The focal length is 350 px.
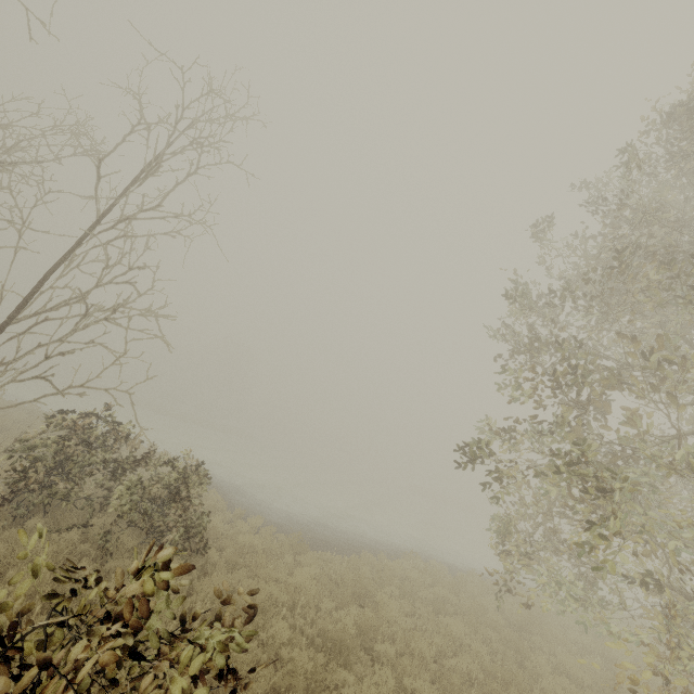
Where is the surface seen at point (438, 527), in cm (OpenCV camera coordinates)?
(796, 1568, 3014)

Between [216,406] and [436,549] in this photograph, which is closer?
[436,549]

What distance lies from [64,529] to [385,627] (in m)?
7.18

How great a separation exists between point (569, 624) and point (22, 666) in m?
15.8

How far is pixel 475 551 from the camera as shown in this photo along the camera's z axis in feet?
78.2

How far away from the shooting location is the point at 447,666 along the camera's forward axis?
22.8ft

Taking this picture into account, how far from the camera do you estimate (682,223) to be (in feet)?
23.0

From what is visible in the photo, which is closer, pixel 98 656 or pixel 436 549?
pixel 98 656

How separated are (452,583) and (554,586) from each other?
14.9ft

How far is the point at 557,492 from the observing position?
8.76 metres

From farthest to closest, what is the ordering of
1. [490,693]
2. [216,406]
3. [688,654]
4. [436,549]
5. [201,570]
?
[216,406]
[436,549]
[201,570]
[490,693]
[688,654]

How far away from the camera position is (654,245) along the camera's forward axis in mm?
6613

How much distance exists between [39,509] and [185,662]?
9.03m

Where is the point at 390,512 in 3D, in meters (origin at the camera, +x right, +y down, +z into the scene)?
(3.80, 14.33, 30.06)

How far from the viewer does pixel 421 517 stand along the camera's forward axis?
108ft

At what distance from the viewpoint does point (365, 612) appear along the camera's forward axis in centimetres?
781

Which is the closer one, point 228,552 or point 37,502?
point 37,502

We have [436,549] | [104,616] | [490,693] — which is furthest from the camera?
[436,549]

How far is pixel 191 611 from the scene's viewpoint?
253 inches

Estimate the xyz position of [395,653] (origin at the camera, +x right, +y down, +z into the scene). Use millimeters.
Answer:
(928, 5893, 6676)
